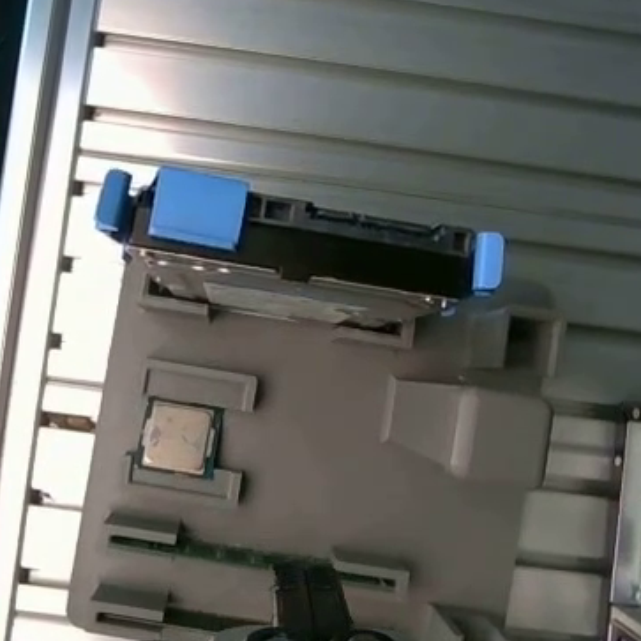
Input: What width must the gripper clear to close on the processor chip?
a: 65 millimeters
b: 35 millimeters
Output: b
